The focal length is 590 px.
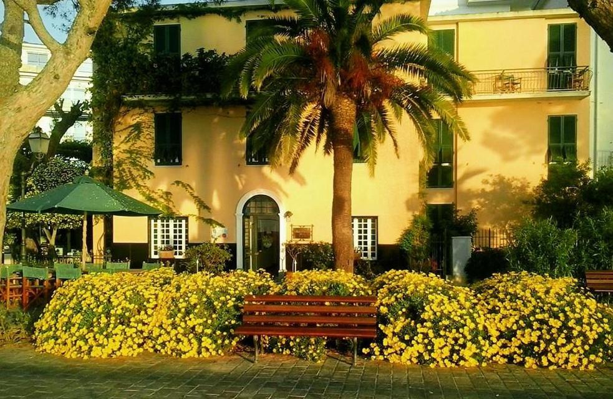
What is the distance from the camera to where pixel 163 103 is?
19797mm

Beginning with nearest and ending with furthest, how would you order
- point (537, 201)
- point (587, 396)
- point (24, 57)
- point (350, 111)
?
1. point (587, 396)
2. point (350, 111)
3. point (537, 201)
4. point (24, 57)

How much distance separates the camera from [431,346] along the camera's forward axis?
24.2ft

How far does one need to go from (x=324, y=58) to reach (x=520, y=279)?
6.25 metres

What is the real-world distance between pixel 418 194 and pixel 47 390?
14.2 m

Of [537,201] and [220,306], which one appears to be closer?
[220,306]

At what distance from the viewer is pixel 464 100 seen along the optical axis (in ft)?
64.2

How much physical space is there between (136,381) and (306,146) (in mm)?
9926

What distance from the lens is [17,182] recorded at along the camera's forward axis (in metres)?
21.4

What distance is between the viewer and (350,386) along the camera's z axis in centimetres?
658

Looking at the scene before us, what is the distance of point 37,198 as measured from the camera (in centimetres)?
1223

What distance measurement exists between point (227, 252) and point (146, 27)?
8.25m

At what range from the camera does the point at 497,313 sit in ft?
25.2

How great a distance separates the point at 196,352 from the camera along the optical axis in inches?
308

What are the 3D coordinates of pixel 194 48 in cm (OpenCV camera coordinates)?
(-380, -513, 2002)

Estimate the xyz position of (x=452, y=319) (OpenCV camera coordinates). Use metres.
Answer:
(1.84, 1.51, 7.41)

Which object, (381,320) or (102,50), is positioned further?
(102,50)

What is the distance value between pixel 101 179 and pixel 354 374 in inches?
611

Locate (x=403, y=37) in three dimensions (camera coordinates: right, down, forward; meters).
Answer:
(3.10, -5.21, 18.86)

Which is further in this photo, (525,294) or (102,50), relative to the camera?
(102,50)

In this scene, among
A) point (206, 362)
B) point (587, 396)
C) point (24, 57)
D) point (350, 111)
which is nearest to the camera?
point (587, 396)

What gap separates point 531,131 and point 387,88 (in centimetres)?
895

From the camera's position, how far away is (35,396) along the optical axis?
632 centimetres
